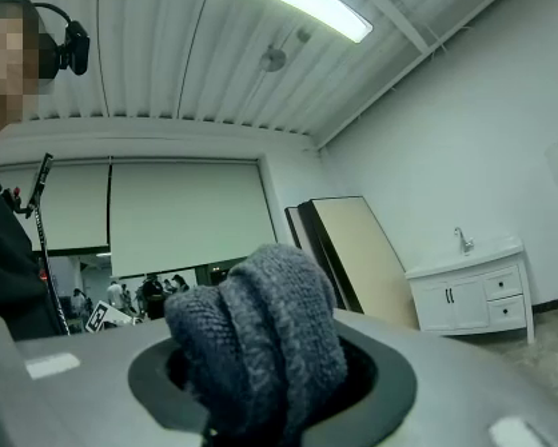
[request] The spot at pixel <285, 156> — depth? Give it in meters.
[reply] 2.695 meters
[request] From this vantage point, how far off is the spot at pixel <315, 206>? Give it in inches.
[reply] 84.0 inches
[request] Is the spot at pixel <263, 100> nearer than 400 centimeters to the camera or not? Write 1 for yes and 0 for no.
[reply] 1
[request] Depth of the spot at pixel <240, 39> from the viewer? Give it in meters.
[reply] 1.263 meters
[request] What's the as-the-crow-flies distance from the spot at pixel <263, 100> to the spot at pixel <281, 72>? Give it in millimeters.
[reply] 412 millimeters
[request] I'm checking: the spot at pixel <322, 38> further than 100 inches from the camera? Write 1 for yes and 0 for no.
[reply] 0
